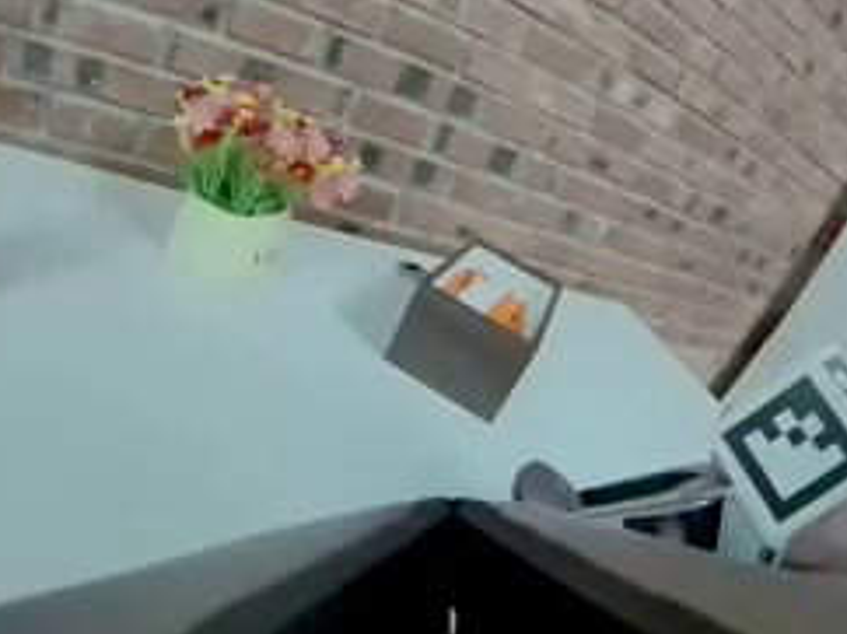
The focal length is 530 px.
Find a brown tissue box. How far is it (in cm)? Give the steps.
Pixel: (449, 345)
Edge pixels: (417, 289), (531, 358)
Apparent span = sqrt((531 - 417)**2 + (358 - 289)**2) = 133 px
True span ~ 12.3 cm
Depth = focal length * true span / apparent span = 530 * 12.3 / 133 = 49.0 cm
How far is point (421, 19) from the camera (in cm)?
66.1
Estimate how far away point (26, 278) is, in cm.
38.2
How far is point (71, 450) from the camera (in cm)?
27.9
